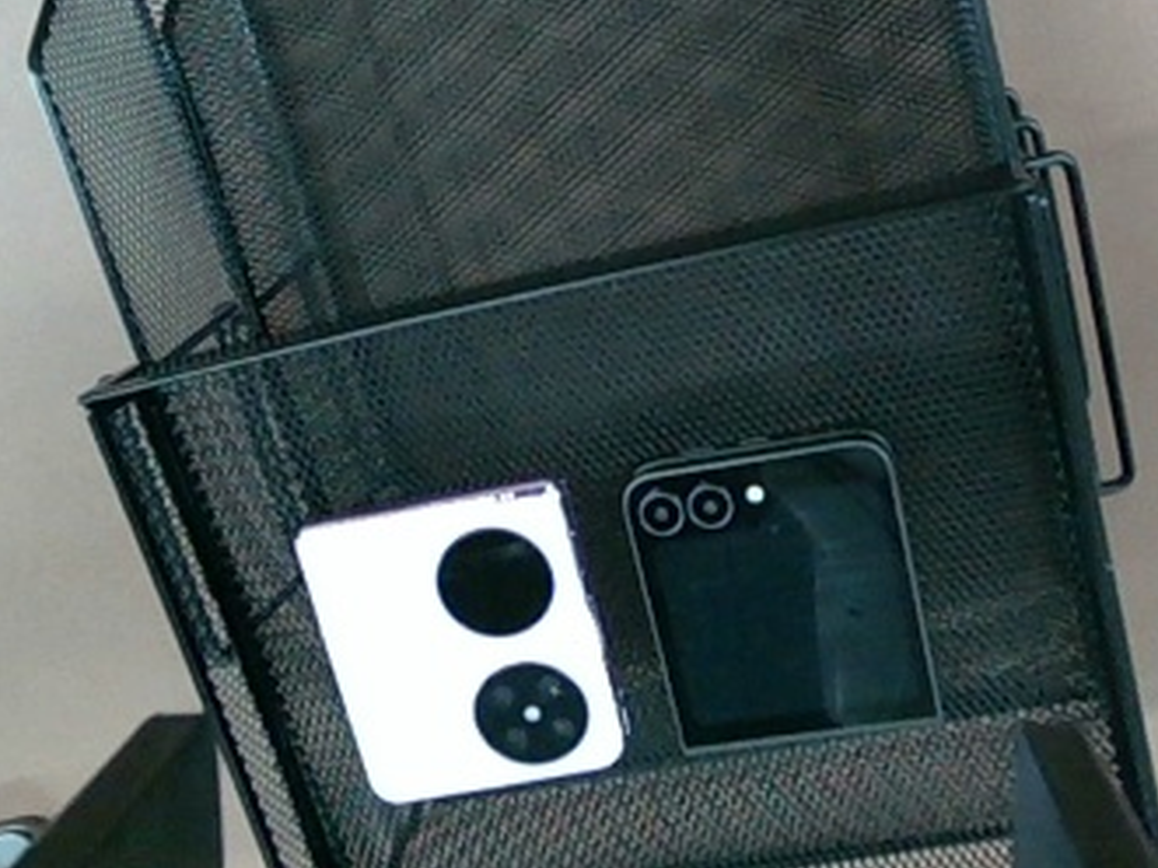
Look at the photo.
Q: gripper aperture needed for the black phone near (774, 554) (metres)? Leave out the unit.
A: 0.069
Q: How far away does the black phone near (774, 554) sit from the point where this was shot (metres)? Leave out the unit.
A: 0.352
